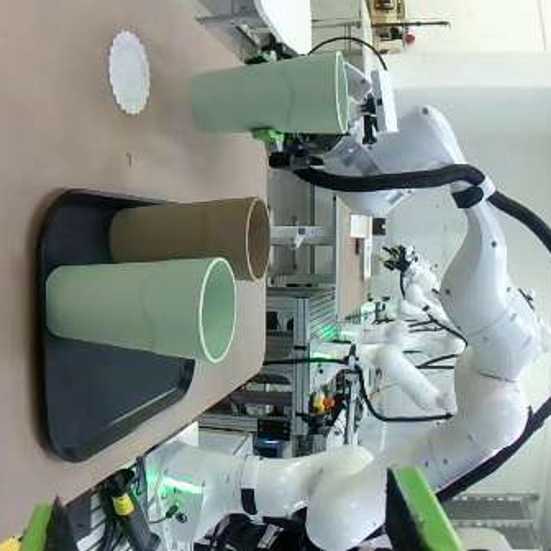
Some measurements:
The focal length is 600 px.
After a quarter turn to the left, which edge would the mint green cup @ column 173, row 309 be closer to, the top or bottom? Answer: Bottom.
Does hugging the right side of the frame give more or less clearance from the black tray @ column 100, row 391 than hugging the left side? Answer: More.
